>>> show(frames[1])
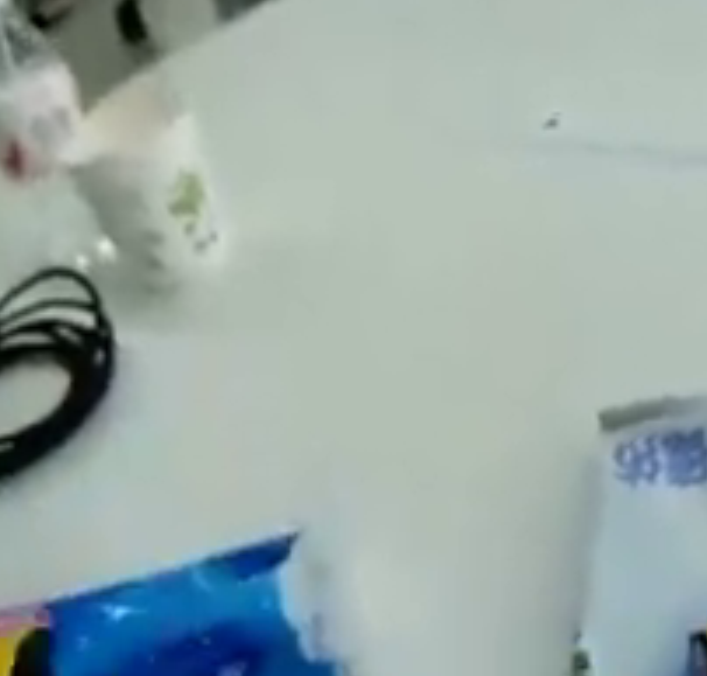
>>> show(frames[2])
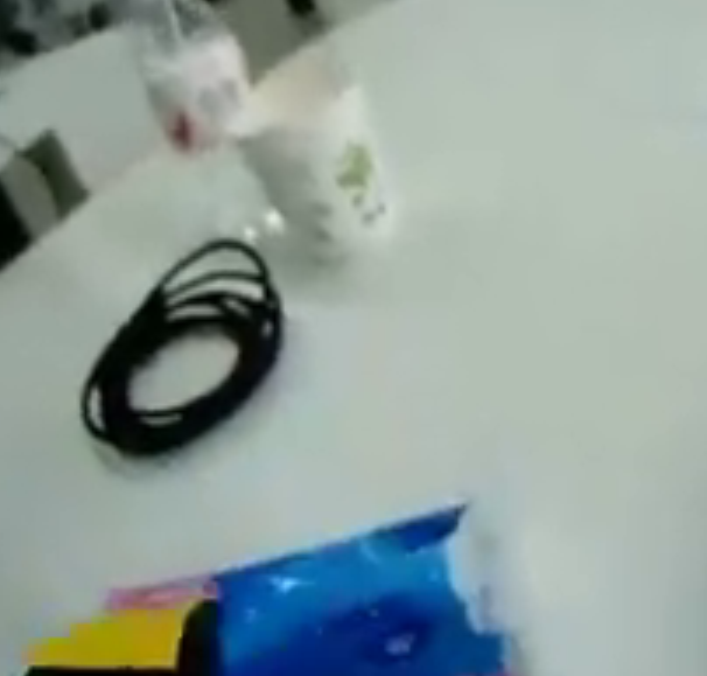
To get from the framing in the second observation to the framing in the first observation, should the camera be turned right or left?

Right.

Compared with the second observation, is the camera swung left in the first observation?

No.

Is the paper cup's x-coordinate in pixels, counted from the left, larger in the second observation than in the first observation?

Yes.

